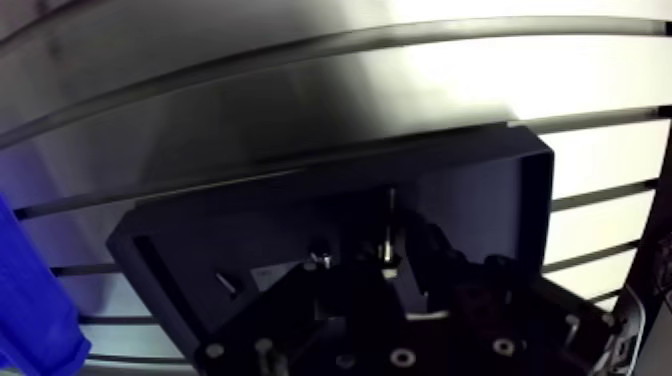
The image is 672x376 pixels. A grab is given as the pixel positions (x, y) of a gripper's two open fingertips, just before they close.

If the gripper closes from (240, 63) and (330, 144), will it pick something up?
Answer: No

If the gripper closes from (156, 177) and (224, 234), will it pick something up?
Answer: Yes

